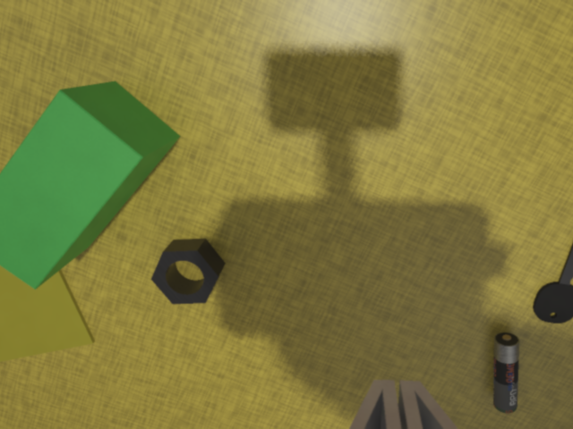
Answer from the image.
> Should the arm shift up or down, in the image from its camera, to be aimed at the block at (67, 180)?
up
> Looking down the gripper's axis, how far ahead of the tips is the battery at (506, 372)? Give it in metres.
about 0.155 m
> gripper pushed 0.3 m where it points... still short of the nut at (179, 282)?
no
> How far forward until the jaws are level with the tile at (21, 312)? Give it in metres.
about 0.158 m
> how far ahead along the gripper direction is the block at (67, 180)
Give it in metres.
about 0.113 m
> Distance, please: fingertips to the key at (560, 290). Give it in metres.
about 0.213 m
